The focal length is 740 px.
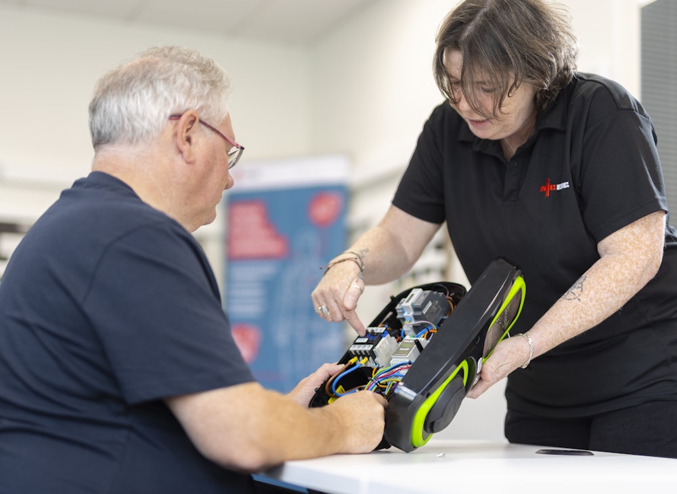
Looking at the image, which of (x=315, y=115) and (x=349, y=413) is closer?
(x=349, y=413)

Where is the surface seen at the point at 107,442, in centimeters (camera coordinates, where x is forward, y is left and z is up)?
(97, 30, -26)

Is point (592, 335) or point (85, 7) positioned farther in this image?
point (85, 7)

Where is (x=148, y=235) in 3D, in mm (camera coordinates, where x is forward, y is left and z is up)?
(982, 251, 15)

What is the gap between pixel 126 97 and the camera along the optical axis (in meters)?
1.18

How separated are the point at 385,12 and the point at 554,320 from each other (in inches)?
160

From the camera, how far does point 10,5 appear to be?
16.9 feet

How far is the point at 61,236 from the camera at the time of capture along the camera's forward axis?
101cm

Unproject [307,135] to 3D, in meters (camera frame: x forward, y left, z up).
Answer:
(6.10, 0.25, 0.92)

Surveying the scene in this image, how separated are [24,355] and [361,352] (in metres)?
0.60

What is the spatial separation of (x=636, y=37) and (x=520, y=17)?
74.4 inches

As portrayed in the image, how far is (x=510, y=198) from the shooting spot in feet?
5.34

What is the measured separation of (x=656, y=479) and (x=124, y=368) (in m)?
0.73

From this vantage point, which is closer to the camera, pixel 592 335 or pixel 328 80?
pixel 592 335

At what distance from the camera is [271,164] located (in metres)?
5.23

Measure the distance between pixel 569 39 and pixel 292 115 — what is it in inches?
181

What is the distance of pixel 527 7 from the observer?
5.06 ft

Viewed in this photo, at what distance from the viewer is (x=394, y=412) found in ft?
3.80

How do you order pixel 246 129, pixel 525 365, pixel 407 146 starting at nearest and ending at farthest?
pixel 525 365, pixel 407 146, pixel 246 129

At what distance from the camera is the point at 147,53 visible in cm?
127

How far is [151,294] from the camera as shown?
37.3 inches

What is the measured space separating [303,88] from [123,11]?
5.02 feet

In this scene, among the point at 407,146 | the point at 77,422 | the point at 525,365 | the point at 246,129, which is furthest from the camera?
the point at 246,129
